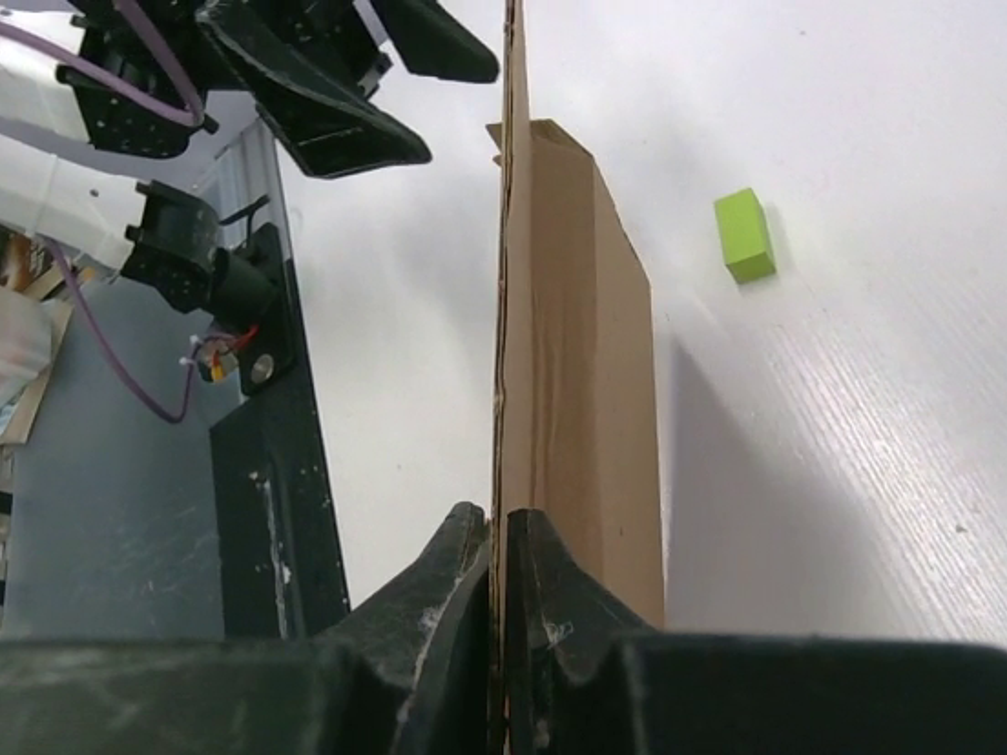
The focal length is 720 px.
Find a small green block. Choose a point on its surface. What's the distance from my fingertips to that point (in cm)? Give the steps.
Where the fingertips would meet: pixel (501, 521), depth ≈ 14.9 cm
Small green block: pixel (743, 228), depth ≈ 43.3 cm
Ahead = object depth − fingertip depth = 43.3 − 14.9 = 28.4 cm
Right of the fingertips ≈ 14.2 cm
Down from the fingertips ≈ -14.2 cm
Total distance = √(ahead² + right² + down²) = √(28.4² + 14.2² + (-14.2)²) = 34.8 cm
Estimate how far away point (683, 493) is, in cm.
42.6
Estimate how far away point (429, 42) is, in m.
0.393
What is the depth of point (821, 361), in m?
0.407
